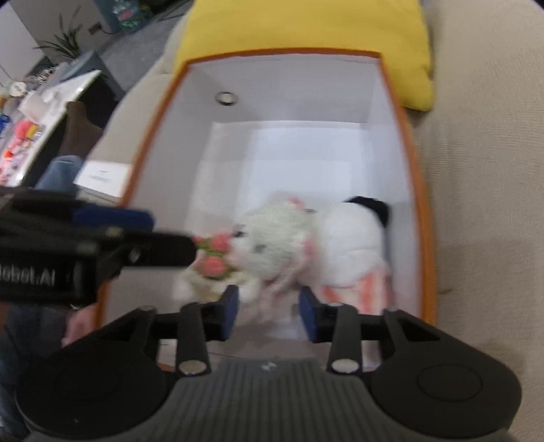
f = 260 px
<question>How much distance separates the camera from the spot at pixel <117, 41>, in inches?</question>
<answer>approx. 70.7 in</answer>
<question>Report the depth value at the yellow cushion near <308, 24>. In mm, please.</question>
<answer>approx. 268 mm</answer>
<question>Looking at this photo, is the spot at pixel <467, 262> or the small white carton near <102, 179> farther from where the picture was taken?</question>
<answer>the small white carton near <102, 179></answer>
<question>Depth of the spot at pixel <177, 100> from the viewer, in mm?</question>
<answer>approx. 217 mm</answer>
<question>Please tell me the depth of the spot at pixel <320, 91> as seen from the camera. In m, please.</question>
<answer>approx. 0.244 m</answer>
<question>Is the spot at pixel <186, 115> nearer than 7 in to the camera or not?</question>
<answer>no</answer>
